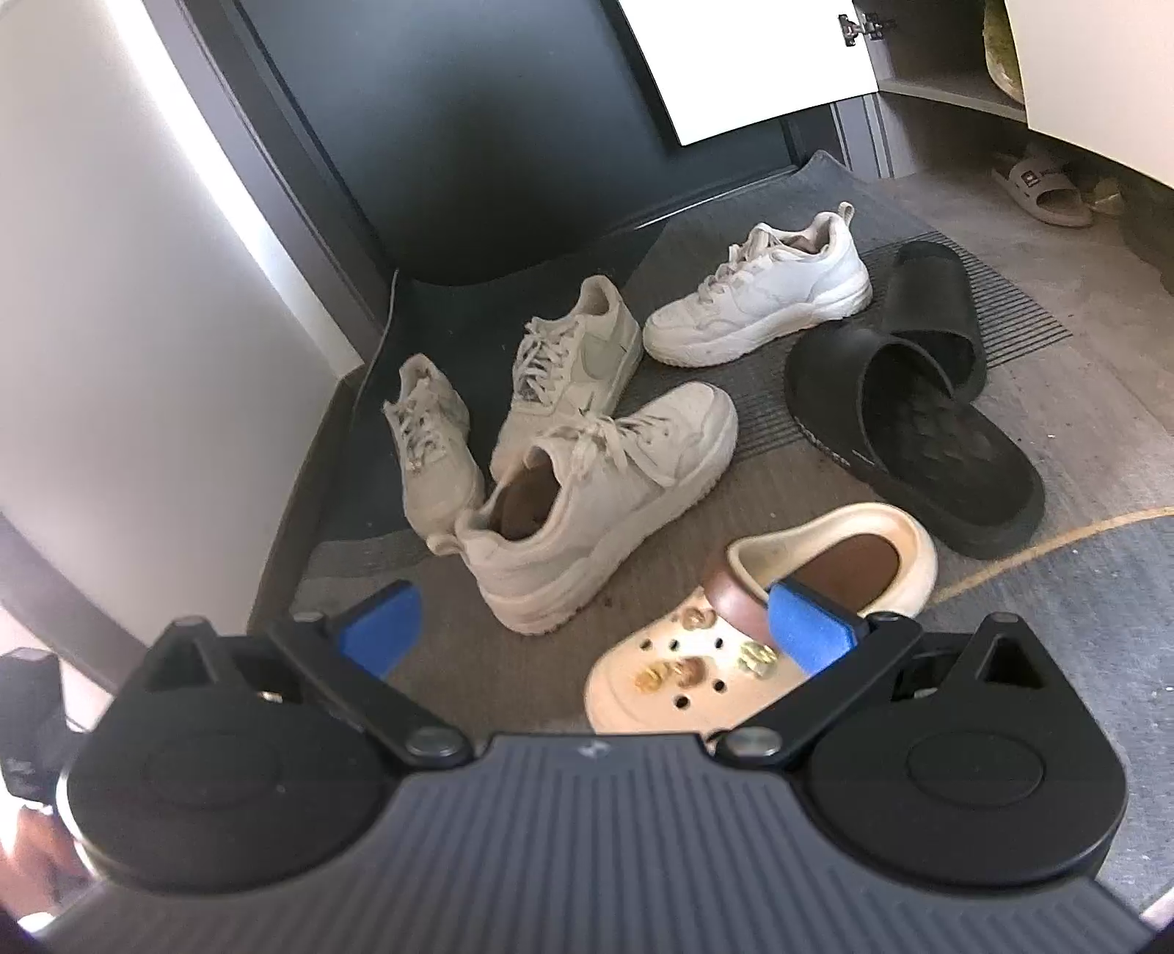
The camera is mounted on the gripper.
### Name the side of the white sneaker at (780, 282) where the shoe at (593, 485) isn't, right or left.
right

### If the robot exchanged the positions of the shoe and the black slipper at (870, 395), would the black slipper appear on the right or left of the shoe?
left

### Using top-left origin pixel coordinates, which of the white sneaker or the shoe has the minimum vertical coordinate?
the white sneaker

